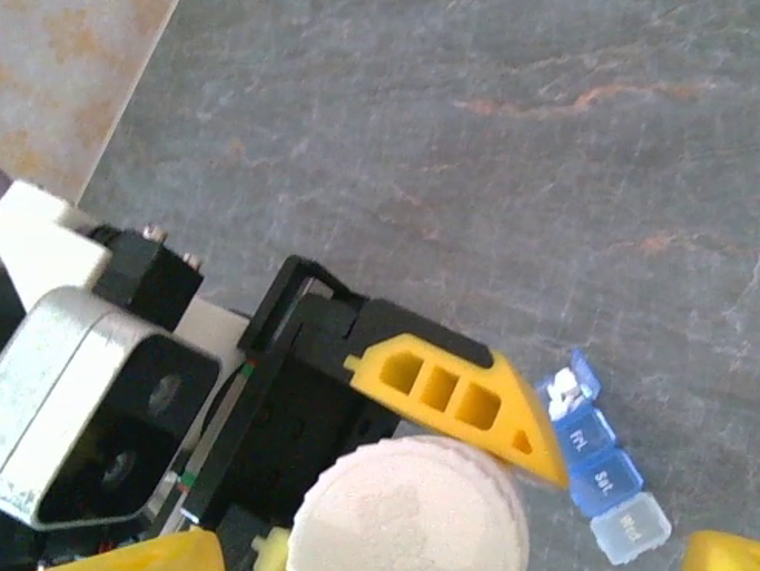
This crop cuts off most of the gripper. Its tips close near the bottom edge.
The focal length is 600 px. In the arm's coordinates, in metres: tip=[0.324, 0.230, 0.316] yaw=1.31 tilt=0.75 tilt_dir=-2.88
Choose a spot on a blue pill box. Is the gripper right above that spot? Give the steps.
Blue pill box: at (606, 469)
Going straight down, the gripper lands at: (488, 544)
Error right in the picture ≈ -0.029 m (as if seen from straight overhead; perspective puts the point's pixel right of the landing spot)
Error up in the picture ≈ 0.001 m
Picture right, in the arm's axes = (cos(yaw), sin(yaw)) = (cos(1.31), sin(1.31)) = (0.258, 0.966)
Picture up, in the arm's axes = (-sin(yaw), cos(yaw)) = (-0.966, 0.258)
Move = error right × picture right + error up × picture up = -0.029 × (0.258, 0.966) + 0.001 × (-0.966, 0.258) = (-0.008, -0.028) m
Goal = tip + move = (0.324, 0.230) + (-0.008, -0.028) = (0.316, 0.202) m
Length of the move = √((-0.008)² + (-0.028)²) = 0.029 m
Lined up (within 0.02 m)? 0.029 ≥ 0.02, so no
